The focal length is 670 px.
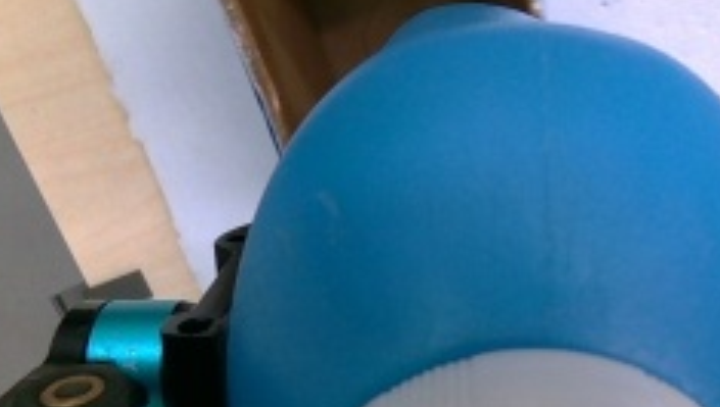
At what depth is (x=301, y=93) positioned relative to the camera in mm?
291

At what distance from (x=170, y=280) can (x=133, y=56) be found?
0.138 meters

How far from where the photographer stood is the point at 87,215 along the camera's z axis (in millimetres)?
432

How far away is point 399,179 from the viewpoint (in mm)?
73

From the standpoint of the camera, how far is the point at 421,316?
6.9 cm

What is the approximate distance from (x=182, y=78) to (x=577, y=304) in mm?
369

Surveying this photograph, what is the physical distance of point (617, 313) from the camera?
66 millimetres

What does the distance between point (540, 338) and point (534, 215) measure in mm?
13

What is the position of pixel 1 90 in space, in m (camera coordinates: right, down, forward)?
(-0.215, -0.067, 0.422)

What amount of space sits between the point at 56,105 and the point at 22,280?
0.969 m

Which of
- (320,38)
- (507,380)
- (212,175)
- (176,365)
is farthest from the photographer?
(212,175)

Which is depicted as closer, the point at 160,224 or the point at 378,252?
the point at 378,252

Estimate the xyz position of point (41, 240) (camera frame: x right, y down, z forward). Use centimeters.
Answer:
(-57.3, 6.9, 124.1)

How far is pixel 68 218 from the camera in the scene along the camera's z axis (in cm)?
43.4

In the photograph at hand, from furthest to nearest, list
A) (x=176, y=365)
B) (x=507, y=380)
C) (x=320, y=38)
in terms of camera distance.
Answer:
1. (x=320, y=38)
2. (x=176, y=365)
3. (x=507, y=380)

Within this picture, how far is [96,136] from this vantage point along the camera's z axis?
1.377 feet

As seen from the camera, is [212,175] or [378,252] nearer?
[378,252]

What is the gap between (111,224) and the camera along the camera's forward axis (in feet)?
1.414

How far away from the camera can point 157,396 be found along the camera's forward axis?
87 mm

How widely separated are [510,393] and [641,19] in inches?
13.96

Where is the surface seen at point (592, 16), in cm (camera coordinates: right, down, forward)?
(12.8, -10.2, 36.5)

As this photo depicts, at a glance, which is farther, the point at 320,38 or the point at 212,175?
the point at 212,175

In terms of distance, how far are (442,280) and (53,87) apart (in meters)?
0.404
